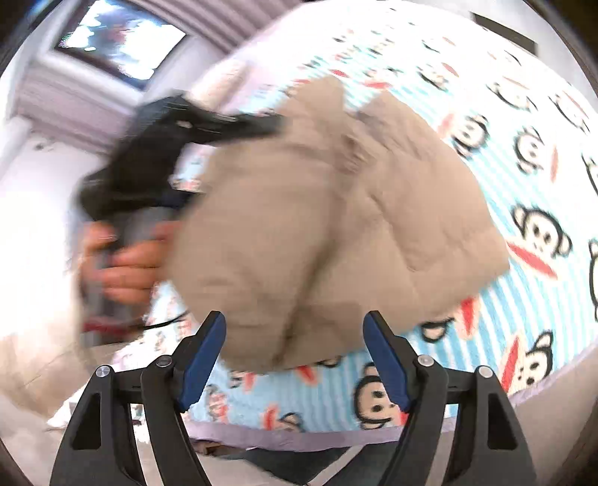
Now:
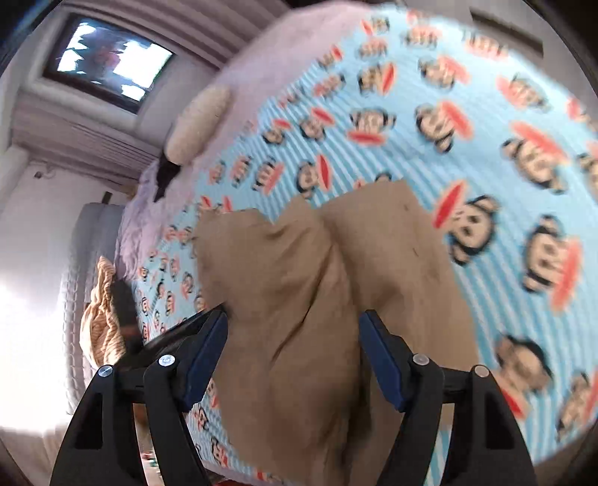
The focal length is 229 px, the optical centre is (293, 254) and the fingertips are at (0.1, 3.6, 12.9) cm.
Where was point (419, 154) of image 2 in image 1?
[422, 91]
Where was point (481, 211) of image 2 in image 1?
[476, 123]
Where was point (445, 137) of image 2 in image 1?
[443, 82]
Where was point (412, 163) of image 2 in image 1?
[417, 96]
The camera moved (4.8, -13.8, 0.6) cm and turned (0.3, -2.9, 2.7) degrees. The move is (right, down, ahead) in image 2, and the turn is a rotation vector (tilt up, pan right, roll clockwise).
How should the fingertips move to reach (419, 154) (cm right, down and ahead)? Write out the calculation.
Match in image 1: (422, 91)
Lens distortion: too large to triangulate
Depth by eye: about 23.2 cm
Right of the camera: about 15.6 cm
Down from the camera: about -12.3 cm
From the fingertips = (right, down, depth) - fingertips = (15.6, -12.3, 23.2) - (0.1, 3.6, 12.9) = (15.5, -15.9, 10.3) cm
Is that point where the fingertips would close? no
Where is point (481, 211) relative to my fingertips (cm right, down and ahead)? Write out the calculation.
Match in image 1: (476, 123)
Lens distortion: too large to triangulate
Depth by eye: about 17.4 cm
Right of the camera: about 19.5 cm
Down from the camera: about -4.5 cm
From the fingertips = (right, down, depth) - fingertips = (19.5, -4.5, 17.4) - (0.1, 3.6, 12.9) = (19.4, -8.1, 4.5) cm
Is that point where the fingertips would close? no
